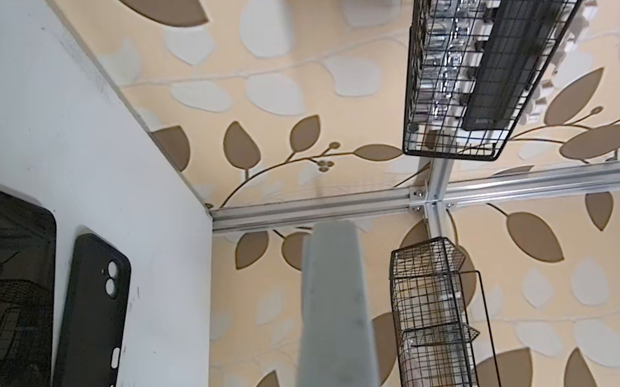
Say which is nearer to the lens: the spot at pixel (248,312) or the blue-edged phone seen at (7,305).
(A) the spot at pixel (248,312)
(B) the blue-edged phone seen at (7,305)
(B) the blue-edged phone seen at (7,305)

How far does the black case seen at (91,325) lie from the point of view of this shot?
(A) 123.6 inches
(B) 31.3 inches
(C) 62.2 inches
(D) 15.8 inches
(D) 15.8 inches

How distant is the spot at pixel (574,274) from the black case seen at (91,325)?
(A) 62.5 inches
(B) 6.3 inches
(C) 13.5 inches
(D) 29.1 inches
(D) 29.1 inches

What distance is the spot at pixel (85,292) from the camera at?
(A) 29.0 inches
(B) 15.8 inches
(B) 15.8 inches

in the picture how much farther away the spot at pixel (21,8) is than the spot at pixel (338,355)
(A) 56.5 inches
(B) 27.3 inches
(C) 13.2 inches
(C) 13.2 inches

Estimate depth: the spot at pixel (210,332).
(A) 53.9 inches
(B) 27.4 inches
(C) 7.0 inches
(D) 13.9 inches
(B) 27.4 inches

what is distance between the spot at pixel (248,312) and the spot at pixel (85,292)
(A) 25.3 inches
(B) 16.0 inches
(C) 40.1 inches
(B) 16.0 inches

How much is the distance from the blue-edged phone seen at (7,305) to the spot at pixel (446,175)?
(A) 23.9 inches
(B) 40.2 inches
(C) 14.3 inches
(A) 23.9 inches

